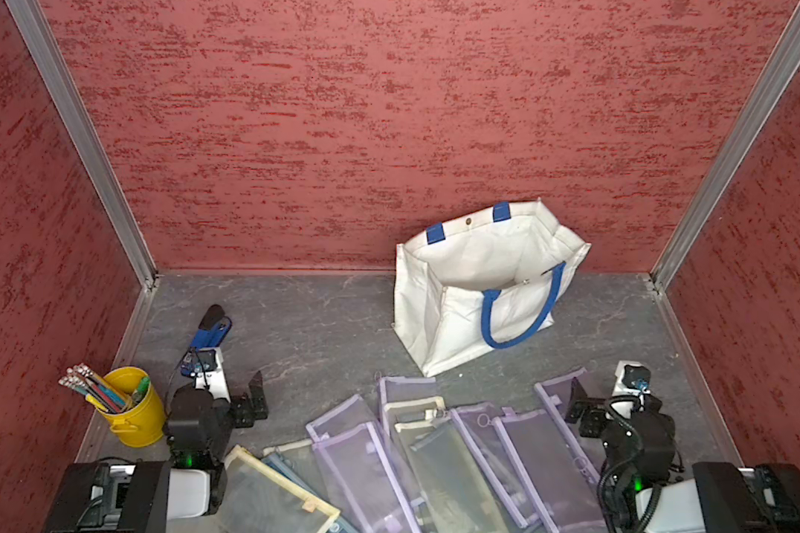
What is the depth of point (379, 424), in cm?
94.8
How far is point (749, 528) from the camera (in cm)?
47.3
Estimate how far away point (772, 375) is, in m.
0.92
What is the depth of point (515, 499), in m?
0.87
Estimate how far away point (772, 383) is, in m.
0.93
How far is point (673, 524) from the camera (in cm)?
62.5
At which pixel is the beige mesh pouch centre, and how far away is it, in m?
(462, 509), 0.850 m
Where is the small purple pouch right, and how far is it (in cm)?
(555, 393), 102.2 cm
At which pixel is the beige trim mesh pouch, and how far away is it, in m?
(279, 520), 0.884 m
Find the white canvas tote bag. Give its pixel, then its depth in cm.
(495, 276), 114.4 cm
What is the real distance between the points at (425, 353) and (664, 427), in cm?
44.7
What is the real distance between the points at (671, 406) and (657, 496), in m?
0.44
